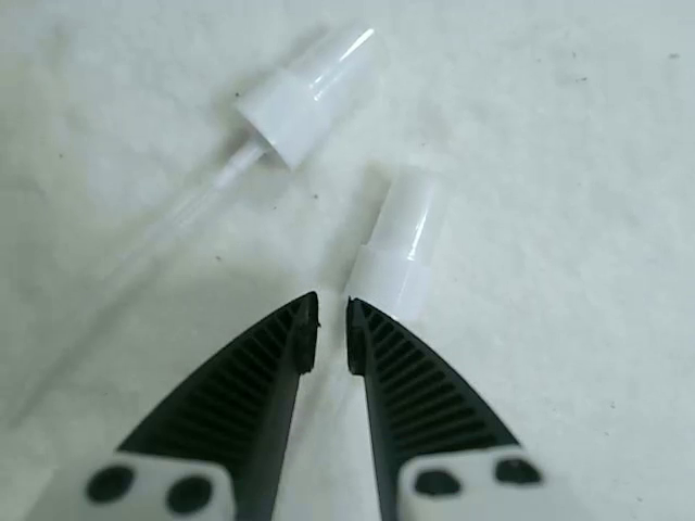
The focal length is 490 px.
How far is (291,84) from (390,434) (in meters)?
0.10

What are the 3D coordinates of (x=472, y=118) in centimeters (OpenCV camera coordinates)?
(3.7, -4.5, 15.4)

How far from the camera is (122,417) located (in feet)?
0.48

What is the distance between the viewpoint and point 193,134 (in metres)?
0.14

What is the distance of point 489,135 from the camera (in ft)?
0.51

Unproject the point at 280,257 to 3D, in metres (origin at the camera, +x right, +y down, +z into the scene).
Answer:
(-0.023, -0.001, 0.150)

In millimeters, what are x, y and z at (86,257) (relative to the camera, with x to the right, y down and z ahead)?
(-78, -1, 143)

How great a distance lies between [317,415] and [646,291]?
115 millimetres

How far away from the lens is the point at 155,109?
0.468ft

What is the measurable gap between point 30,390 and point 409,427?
119 millimetres

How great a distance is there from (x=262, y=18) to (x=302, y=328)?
92 mm

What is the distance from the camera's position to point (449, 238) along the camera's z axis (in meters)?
0.16

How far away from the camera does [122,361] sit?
0.15 meters

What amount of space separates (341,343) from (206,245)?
0.05 metres

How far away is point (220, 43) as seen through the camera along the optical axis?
14.4 cm

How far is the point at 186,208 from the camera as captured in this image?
145mm

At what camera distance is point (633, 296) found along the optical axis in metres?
0.16

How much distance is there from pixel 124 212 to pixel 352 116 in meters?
0.07
